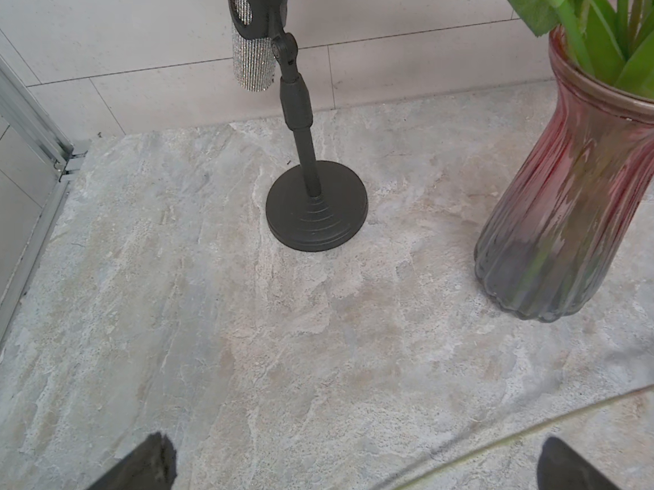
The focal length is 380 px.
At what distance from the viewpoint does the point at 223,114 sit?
53.9 cm

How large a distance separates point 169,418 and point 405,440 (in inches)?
7.65

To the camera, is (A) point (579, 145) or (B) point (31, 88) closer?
(A) point (579, 145)

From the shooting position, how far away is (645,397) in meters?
0.284

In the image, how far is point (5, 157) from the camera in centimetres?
46.1

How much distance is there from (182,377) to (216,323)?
50mm

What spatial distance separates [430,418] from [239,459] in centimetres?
15.2

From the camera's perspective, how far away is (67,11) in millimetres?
436

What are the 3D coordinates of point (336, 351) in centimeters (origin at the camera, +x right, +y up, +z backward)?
(0.9, -8.8, -34.1)

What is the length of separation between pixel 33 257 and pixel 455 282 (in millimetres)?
464

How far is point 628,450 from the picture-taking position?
26.9cm

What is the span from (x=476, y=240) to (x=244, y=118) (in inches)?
13.92

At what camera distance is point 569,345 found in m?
0.313

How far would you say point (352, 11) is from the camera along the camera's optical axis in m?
0.447

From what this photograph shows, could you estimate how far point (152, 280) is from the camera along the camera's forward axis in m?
0.407

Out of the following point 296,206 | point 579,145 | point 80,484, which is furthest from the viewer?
point 296,206

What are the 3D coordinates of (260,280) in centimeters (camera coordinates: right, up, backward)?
(-6.5, -3.3, -38.9)

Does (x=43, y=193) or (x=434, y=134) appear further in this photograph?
(x=43, y=193)

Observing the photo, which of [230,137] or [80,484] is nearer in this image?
[80,484]

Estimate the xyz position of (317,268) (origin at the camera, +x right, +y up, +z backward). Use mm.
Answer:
(-8, -22, -388)

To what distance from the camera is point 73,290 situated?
41.6 cm

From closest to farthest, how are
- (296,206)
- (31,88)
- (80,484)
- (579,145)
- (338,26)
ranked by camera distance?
(579,145), (80,484), (296,206), (338,26), (31,88)

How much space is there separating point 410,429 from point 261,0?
0.315 m
